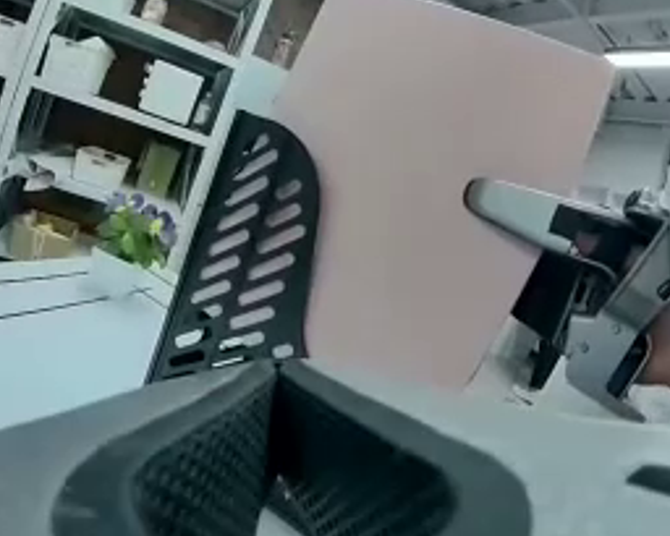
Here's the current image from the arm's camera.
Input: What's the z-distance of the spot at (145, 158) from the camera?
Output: 191.2 centimetres.
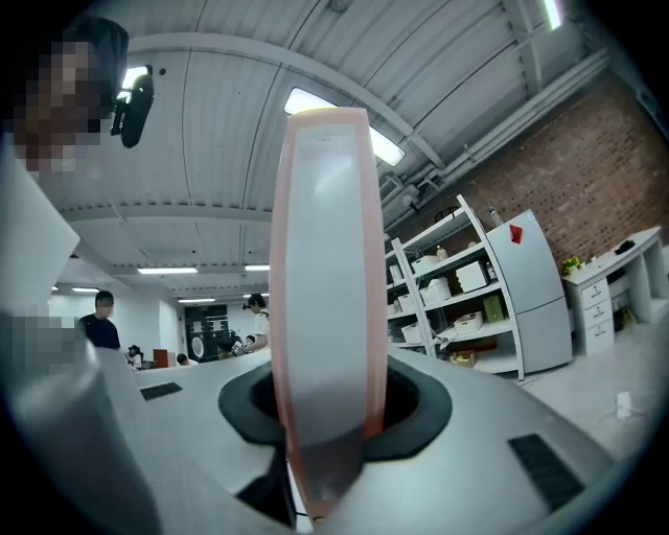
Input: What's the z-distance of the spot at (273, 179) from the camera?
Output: 177.6 centimetres.
